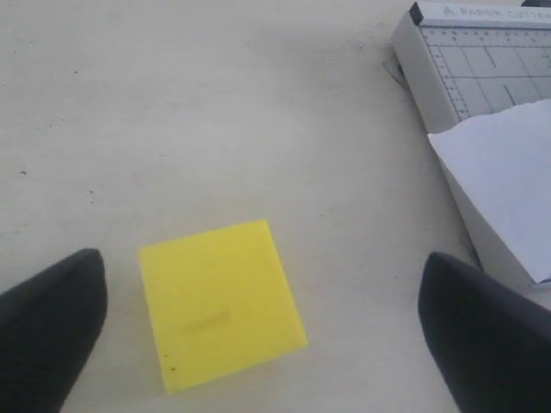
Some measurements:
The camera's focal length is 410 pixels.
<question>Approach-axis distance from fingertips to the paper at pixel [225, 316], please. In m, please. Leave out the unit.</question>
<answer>0.044</answer>
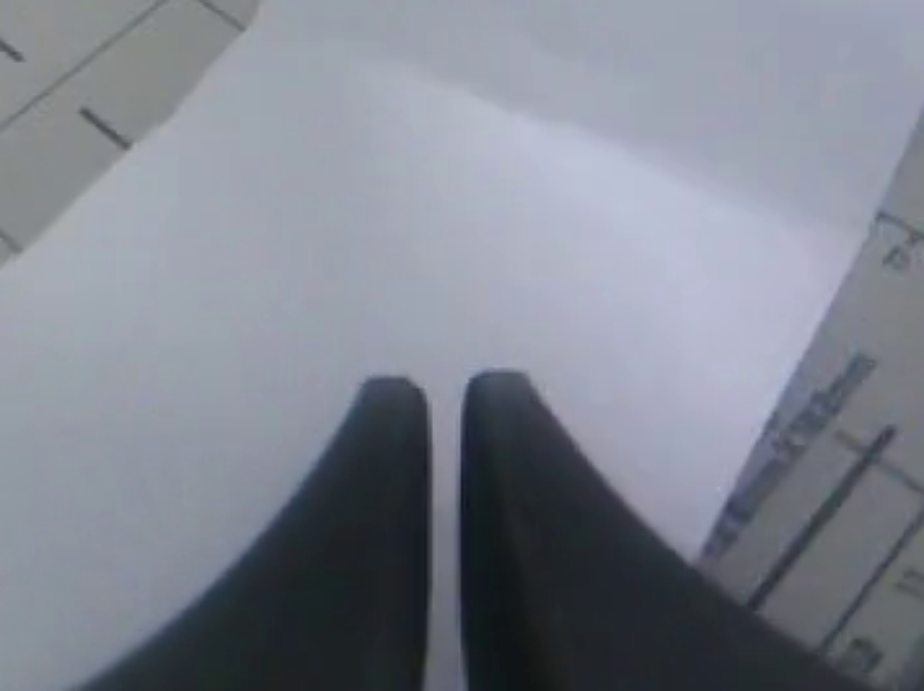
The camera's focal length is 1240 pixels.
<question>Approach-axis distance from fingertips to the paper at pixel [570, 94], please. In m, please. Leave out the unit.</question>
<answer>0.077</answer>
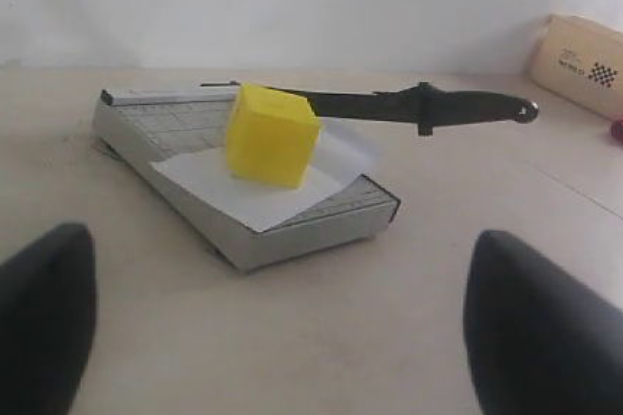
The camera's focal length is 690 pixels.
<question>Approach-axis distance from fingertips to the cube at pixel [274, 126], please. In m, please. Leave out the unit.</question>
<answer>0.411</answer>
